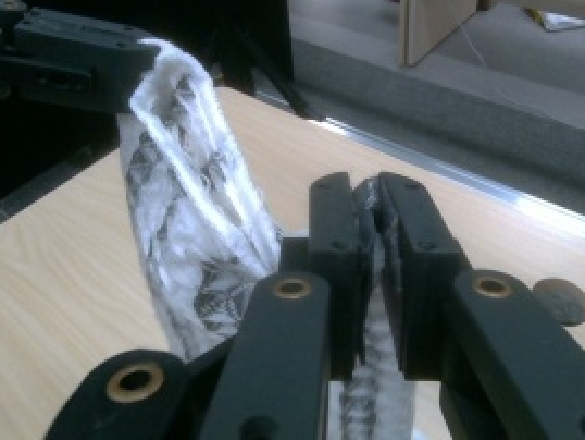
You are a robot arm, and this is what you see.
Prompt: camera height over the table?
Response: About 388 mm.

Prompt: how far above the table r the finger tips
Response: About 305 mm.

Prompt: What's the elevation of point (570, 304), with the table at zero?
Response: About 0 mm.

